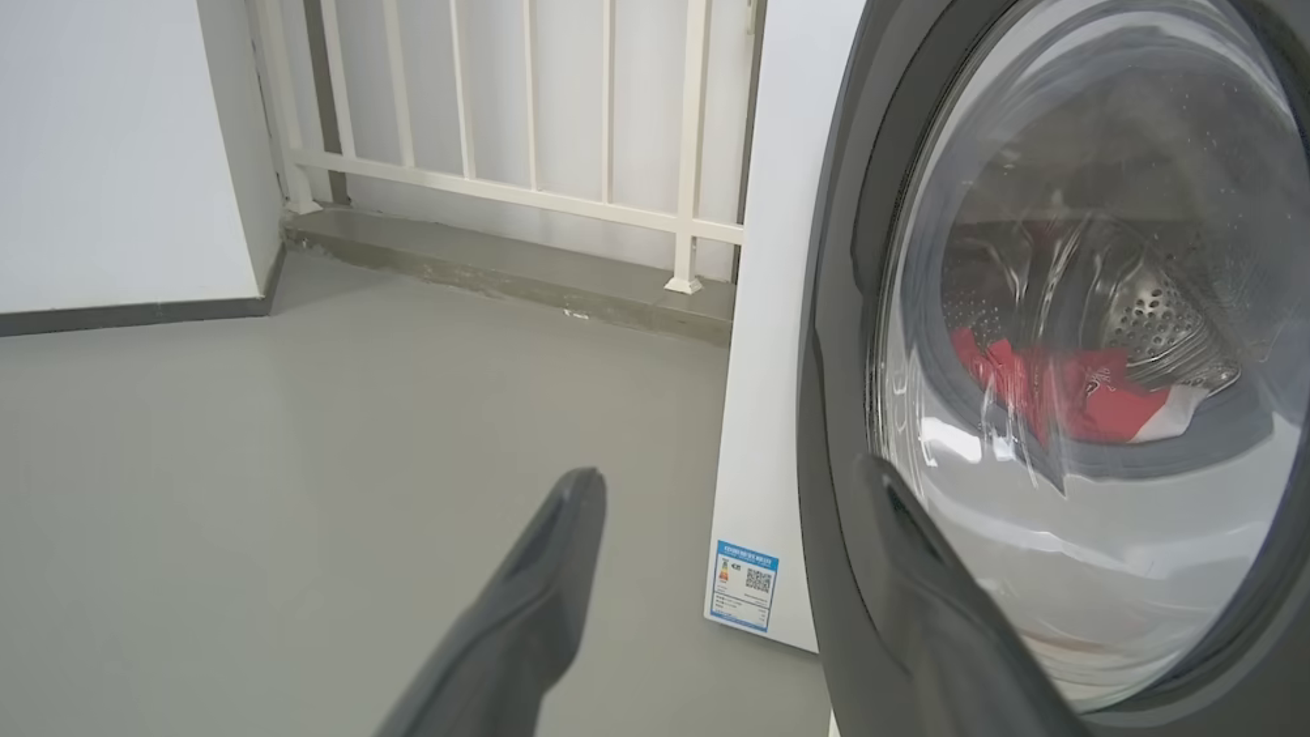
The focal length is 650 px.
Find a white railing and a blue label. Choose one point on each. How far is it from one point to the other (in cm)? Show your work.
White railing: pixel (525, 103), depth ≈ 118.2 cm
Blue label: pixel (743, 584), depth ≈ 61.4 cm
Offset in the image plane ≈ 80.1 cm
Depth offset = 118.2 − 61.4 = 56.8 cm
Total distance = √(offset in the image plane² + depth offset²) = √(80.1² + 56.8²) = 98.2 cm
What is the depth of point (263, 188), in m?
1.168
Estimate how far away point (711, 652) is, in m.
0.631
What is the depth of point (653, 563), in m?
0.726
